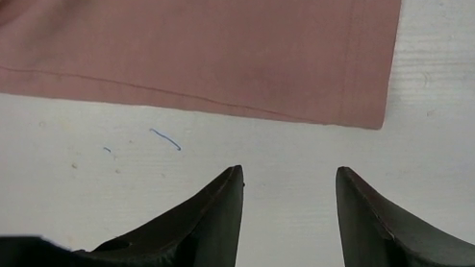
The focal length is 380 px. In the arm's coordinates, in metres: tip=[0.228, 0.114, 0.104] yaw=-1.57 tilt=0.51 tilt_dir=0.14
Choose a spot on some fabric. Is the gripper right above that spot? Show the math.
Fabric: pixel (242, 4)
Going straight down, the gripper lands at: (302, 104)
Offset right in the picture: about -0.034 m
Offset up in the picture: about 0.060 m
Picture right, in the arm's axes = (cos(yaw), sin(yaw)) = (cos(-1.57), sin(-1.57)) = (0.001, -1.000)
Picture up, in the arm's axes = (-sin(yaw), cos(yaw)) = (1.000, 0.001)
Move = offset right * picture right + offset up * picture up = -0.034 * (0.001, -1.000) + 0.060 * (1.000, 0.001) = (0.060, 0.034) m
New position = tip + move = (0.228, 0.114) + (0.060, 0.034) = (0.288, 0.148) m
Distance to move = sqrt(0.060^2 + 0.034^2) = 0.069 m
Lined up (within 0.02 m)? 0.069 >= 0.02, so no
